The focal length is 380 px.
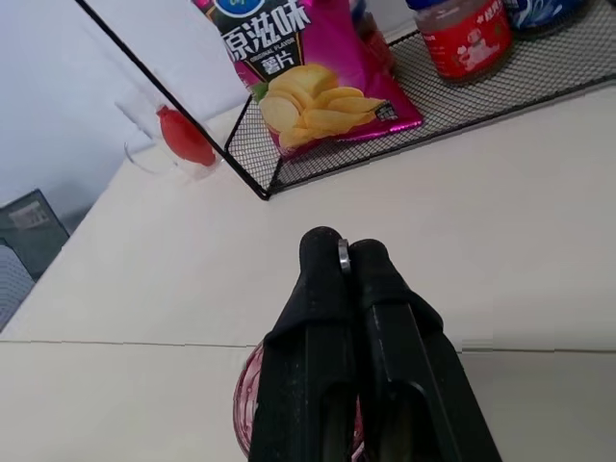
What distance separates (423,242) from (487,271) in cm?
4.6

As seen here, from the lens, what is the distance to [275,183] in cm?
37.7

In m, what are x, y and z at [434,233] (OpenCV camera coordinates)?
(0.083, 0.001, 0.238)

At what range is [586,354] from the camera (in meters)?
0.156

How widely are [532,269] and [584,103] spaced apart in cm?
12.5

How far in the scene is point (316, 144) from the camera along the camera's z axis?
355 millimetres

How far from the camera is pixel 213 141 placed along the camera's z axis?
0.324 m

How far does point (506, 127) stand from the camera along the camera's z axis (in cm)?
25.7

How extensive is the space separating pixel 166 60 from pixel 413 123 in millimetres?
457

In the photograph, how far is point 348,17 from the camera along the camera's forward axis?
26.5cm

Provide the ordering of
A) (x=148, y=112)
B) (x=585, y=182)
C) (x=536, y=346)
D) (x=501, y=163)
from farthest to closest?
1. (x=148, y=112)
2. (x=501, y=163)
3. (x=585, y=182)
4. (x=536, y=346)

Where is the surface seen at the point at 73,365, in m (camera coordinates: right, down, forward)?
(-0.244, 0.142, 0.397)

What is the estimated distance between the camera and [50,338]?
1.566ft

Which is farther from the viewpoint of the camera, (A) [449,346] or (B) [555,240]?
(B) [555,240]

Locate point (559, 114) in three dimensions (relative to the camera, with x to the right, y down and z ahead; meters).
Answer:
(0.165, -0.076, 0.240)

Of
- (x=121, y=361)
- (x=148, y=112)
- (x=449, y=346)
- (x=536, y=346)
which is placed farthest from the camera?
(x=148, y=112)

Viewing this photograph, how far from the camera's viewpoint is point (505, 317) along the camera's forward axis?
183 millimetres

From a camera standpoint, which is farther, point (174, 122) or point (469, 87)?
point (174, 122)

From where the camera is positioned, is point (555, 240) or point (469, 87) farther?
point (469, 87)

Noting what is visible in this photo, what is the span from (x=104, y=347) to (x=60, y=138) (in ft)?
2.118

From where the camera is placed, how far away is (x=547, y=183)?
0.215m

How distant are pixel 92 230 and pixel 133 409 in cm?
44.7

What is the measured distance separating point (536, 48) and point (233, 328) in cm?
31.8
